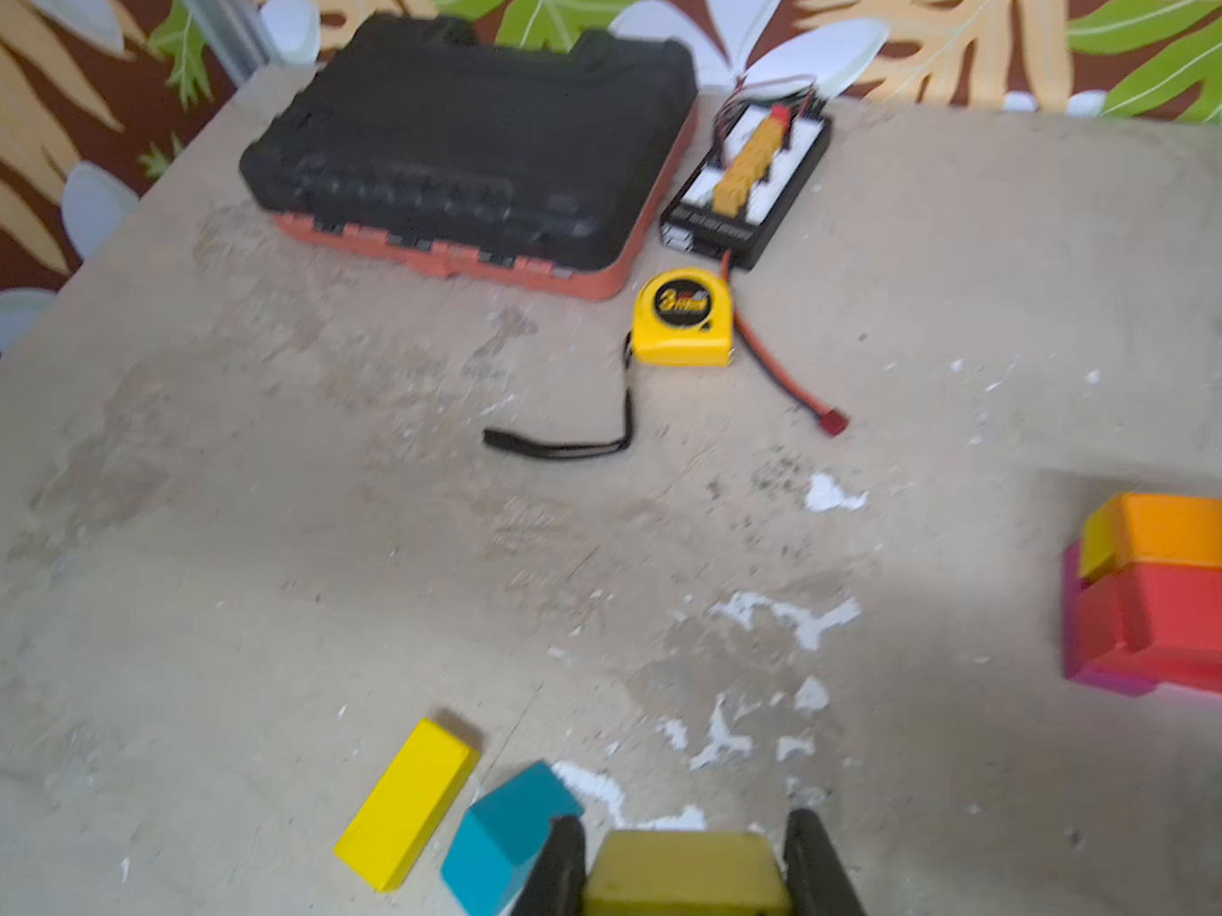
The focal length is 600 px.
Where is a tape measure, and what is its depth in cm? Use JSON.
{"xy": [683, 307], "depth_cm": 34.1}
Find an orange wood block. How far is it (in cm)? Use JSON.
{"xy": [1167, 529], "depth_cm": 22.8}
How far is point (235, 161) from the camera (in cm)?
48.9
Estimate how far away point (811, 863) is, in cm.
7.9
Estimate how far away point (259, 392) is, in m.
0.376
